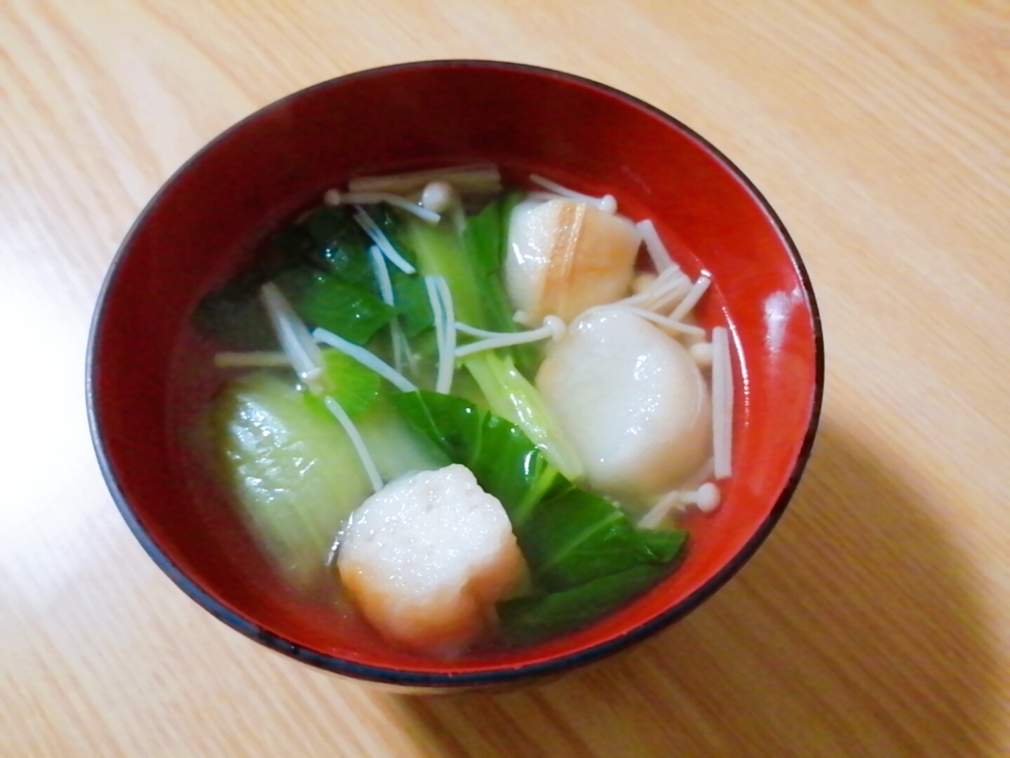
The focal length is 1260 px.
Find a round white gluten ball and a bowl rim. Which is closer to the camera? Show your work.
Round white gluten ball: pixel (627, 403), depth ~ 21.8 cm
Bowl rim: pixel (474, 675), depth ~ 17.0 cm
Depths: 17.0 < 21.8
Closer: bowl rim
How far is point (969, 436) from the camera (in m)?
0.234
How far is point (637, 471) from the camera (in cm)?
21.5
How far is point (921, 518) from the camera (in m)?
0.227
